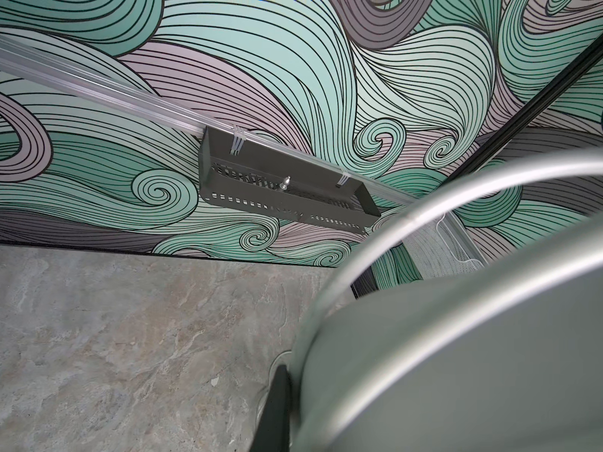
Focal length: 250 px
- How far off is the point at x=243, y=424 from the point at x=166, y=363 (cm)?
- About 20.7 centimeters, straight-line.
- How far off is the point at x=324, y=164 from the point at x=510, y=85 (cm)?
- About 46.9 centimeters, straight-line.
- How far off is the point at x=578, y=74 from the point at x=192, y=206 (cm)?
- About 95.9 centimeters, straight-line.
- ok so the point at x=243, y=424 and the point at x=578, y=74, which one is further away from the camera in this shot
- I'd go with the point at x=578, y=74.
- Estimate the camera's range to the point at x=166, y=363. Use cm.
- Estimated at 53.1 centimeters.
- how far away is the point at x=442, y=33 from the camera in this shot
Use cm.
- 48.8 centimeters from the camera.
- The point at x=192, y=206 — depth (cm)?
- About 63.1 centimeters from the camera.
